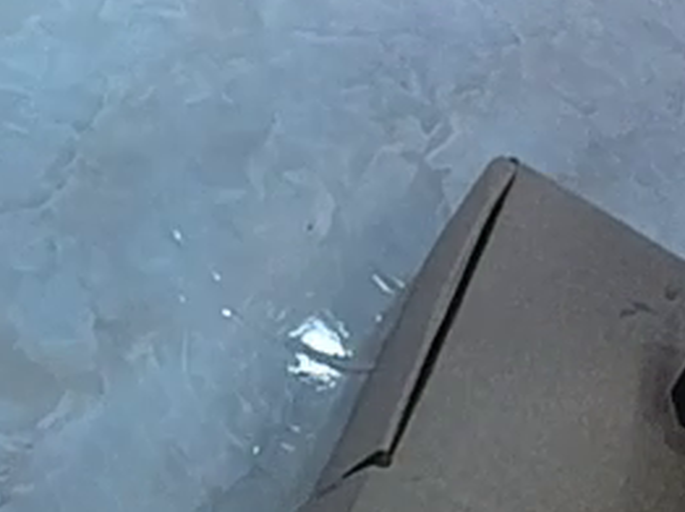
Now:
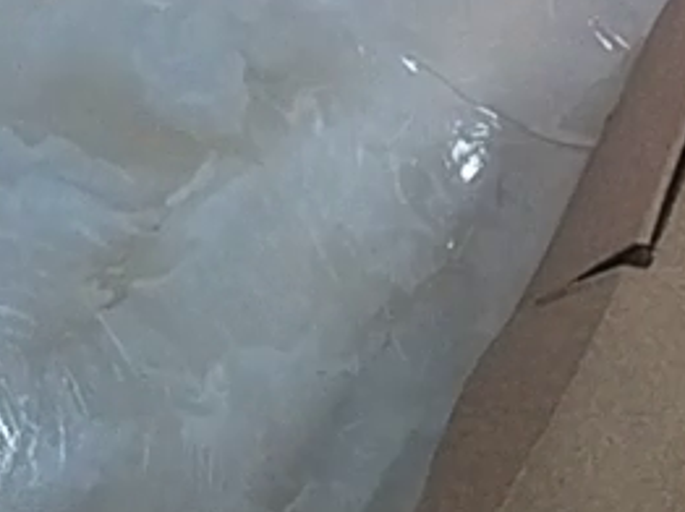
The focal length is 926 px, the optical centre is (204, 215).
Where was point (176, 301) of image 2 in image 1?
[47, 502]
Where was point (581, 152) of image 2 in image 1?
[361, 375]
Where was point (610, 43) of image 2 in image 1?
[387, 284]
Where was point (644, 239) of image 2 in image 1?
[385, 446]
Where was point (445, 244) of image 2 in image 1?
[253, 452]
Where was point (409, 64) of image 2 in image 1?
[223, 311]
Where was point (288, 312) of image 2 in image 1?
[133, 507]
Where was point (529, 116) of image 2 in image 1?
[319, 348]
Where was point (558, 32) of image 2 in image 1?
[343, 278]
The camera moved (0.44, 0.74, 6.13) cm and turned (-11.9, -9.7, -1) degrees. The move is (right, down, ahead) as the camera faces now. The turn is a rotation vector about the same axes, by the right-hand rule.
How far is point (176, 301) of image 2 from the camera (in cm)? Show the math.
In image 1: (47, 502)
Lens distortion: too large to triangulate
Depth ≈ 18.7 cm
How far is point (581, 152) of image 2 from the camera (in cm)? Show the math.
In image 1: (361, 375)
Lens distortion: too large to triangulate
Depth ≈ 20.6 cm
